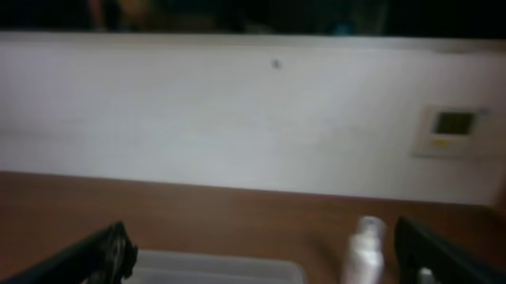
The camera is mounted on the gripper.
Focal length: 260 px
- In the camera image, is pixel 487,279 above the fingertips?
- No
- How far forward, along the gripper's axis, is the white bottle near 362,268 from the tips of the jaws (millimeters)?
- 195 millimeters
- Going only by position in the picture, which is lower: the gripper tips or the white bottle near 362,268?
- The white bottle near 362,268
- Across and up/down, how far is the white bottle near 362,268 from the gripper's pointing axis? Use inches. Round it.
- Right: 6 inches; down: 10 inches
